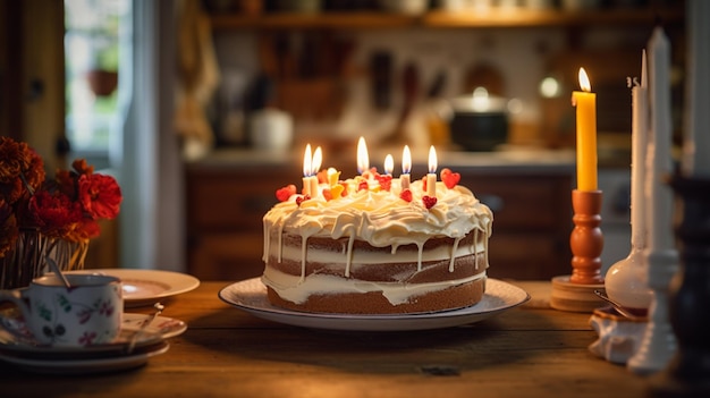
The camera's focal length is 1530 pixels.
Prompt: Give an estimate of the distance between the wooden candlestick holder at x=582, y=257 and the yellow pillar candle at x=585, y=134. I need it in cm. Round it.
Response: 12 cm.

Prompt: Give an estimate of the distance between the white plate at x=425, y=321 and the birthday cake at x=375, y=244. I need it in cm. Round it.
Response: 8 cm.

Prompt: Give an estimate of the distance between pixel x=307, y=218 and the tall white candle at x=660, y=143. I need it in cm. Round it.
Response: 34 cm.

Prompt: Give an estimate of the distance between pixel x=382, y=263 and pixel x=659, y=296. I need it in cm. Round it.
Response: 26 cm.

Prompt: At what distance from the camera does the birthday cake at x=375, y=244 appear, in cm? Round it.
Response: 133 cm.

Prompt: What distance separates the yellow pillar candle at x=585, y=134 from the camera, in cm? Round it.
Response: 151 cm.

